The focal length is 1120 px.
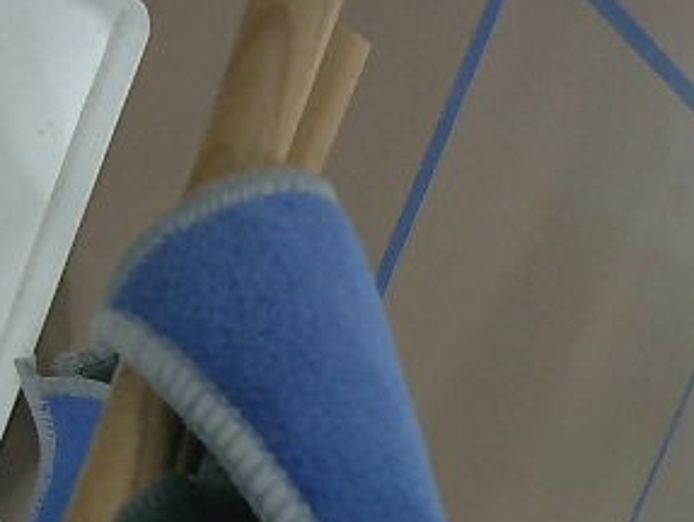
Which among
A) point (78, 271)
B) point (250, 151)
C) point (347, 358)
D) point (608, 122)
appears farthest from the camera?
point (608, 122)

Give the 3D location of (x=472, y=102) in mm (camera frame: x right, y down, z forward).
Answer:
(52, -65, 470)

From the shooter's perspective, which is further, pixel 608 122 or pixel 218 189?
pixel 608 122

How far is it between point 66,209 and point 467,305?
23.5cm

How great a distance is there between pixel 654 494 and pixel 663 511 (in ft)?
0.113

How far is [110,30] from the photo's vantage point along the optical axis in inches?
12.78

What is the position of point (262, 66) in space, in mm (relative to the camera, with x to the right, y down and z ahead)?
(-14, -32, 192)

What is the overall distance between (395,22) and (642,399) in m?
0.387

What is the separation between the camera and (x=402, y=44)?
424 millimetres

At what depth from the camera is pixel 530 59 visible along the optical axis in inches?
19.37

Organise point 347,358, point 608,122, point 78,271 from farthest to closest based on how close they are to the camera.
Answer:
point 608,122 > point 78,271 > point 347,358

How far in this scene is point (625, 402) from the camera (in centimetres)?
69.2

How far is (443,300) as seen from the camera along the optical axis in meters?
0.500

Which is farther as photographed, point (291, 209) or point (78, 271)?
point (78, 271)

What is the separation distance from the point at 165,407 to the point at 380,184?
27.6 centimetres

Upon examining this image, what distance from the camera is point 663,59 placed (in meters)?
0.586

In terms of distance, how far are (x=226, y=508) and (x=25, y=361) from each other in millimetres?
180

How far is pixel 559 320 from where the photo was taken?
59.2 centimetres

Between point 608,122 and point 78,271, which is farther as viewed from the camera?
point 608,122

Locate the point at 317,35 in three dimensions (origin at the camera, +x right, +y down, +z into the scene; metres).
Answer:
(-0.005, -0.038, 0.195)

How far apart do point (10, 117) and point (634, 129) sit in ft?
1.207

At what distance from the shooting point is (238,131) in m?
0.193

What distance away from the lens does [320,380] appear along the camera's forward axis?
0.162m
